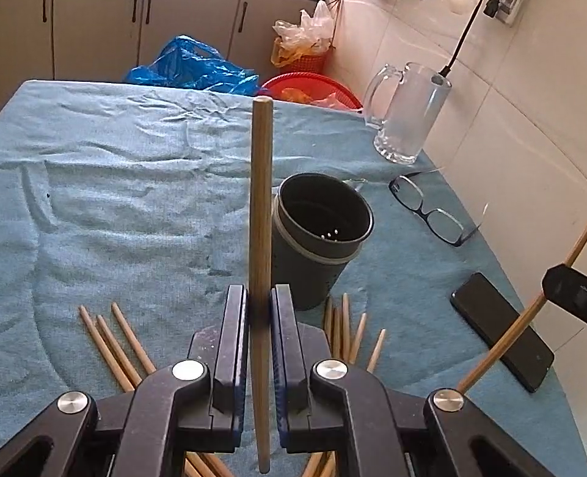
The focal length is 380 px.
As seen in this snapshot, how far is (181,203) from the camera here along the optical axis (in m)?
0.39

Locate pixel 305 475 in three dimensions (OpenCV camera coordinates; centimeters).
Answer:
(1.2, 17.0, 23.1)

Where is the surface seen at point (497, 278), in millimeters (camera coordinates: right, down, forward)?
(280, 61, 460)

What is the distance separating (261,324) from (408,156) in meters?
0.54

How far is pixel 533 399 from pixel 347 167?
0.40m

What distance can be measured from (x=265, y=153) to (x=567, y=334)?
620 mm

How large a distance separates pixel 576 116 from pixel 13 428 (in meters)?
0.78

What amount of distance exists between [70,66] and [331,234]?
142.7 centimetres

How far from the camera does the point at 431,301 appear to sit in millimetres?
401

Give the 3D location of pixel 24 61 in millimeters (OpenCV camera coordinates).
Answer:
(-1086, -694, 1106)

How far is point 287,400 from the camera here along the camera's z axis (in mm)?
76

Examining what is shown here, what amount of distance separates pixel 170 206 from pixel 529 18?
68.0cm

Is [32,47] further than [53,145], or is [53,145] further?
[32,47]

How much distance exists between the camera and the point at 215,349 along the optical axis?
93 mm

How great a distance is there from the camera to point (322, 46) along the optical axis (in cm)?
119.0

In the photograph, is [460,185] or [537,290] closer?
[537,290]

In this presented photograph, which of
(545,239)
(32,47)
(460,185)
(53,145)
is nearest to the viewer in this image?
(53,145)

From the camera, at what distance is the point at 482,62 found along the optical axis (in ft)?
2.06

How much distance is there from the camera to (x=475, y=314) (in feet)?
1.29

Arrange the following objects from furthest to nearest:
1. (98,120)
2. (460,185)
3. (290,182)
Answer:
(460,185) > (98,120) > (290,182)

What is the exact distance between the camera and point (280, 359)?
0.09 metres

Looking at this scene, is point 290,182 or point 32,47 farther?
point 32,47

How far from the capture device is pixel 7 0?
0.89m
